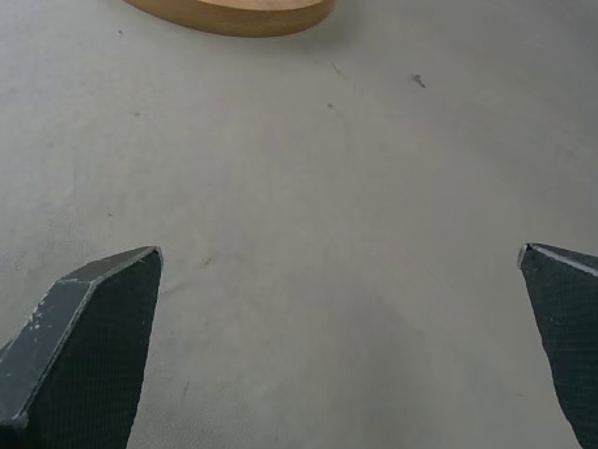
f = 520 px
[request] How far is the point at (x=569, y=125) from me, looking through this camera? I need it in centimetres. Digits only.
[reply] 23.7
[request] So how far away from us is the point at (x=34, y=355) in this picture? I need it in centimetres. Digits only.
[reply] 6.1
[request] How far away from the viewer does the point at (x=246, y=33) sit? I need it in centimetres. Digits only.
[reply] 20.2
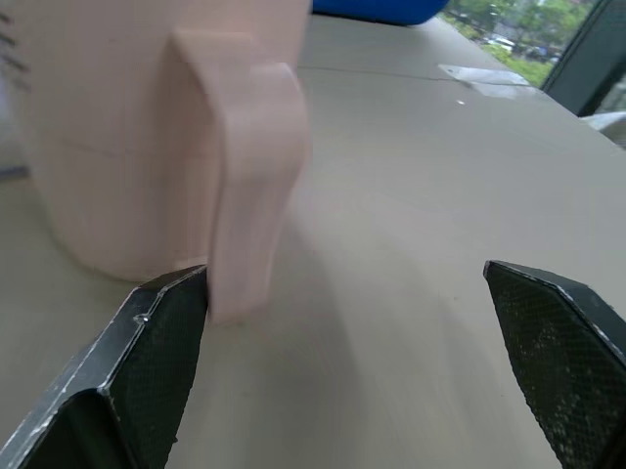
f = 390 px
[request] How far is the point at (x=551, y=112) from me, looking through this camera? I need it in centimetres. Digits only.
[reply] 35.4
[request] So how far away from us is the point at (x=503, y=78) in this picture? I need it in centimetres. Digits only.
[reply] 39.8
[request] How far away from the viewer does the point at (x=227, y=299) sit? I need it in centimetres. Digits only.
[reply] 9.5
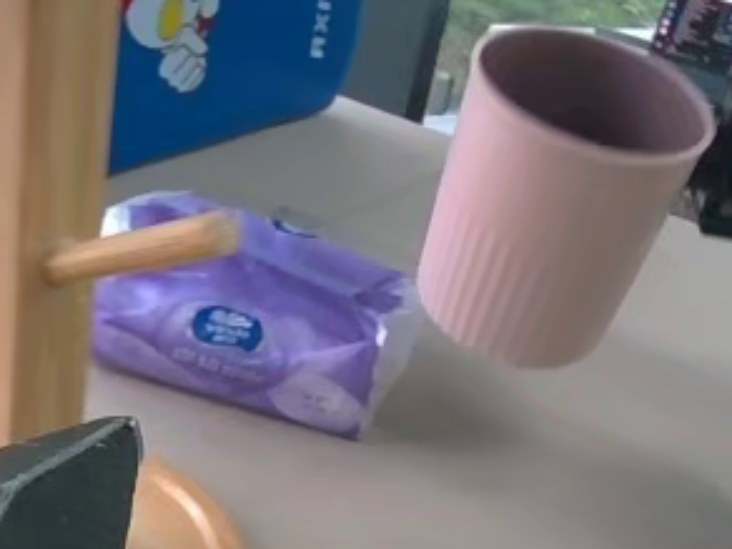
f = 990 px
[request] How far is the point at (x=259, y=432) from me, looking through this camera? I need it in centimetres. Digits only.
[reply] 36.9
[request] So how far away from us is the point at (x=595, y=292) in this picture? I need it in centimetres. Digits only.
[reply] 33.4
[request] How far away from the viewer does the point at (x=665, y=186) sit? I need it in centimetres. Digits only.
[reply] 30.8
